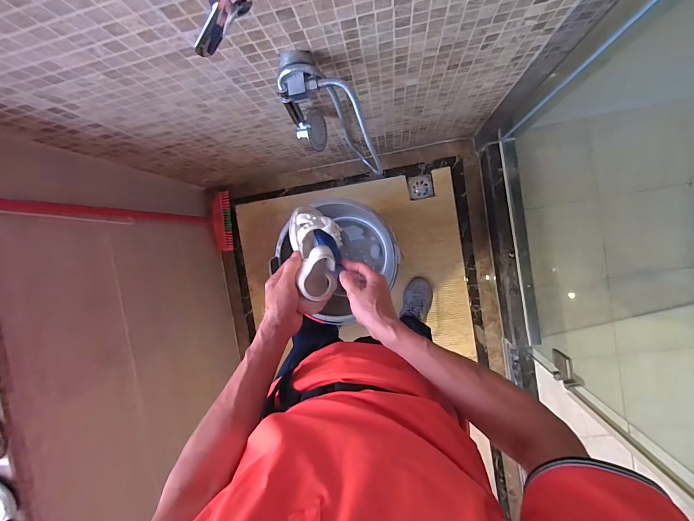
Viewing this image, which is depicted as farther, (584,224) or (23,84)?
(584,224)

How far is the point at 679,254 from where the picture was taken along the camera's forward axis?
3.644 feet

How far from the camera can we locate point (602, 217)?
1.122 meters

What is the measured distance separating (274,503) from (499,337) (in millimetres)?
1199

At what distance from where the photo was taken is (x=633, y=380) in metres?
1.120

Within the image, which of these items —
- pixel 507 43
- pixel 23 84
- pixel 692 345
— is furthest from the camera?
pixel 692 345

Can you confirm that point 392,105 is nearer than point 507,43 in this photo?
No

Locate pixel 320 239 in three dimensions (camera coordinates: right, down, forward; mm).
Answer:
(-47, -37, 607)

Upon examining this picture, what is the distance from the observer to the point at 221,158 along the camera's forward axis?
1.049 metres

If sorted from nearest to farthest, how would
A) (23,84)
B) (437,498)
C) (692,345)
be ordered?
(437,498) → (23,84) → (692,345)

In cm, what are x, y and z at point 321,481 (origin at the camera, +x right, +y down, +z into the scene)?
(-2.0, 17.5, 26.7)

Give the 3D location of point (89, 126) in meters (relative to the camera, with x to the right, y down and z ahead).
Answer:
(-0.537, -0.279, 0.704)

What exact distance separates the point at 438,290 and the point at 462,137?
567mm

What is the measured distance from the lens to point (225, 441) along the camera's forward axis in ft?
1.314

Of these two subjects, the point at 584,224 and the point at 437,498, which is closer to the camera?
the point at 437,498

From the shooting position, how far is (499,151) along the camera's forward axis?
1.090 m

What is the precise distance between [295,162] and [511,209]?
0.758m

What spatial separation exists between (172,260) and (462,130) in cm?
106.1

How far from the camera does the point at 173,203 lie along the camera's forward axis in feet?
3.913

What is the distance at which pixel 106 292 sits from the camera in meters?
0.834

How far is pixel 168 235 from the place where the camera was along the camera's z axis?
1.092 meters

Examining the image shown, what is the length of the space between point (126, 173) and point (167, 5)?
2.242 ft

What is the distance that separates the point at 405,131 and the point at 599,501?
102.1 centimetres
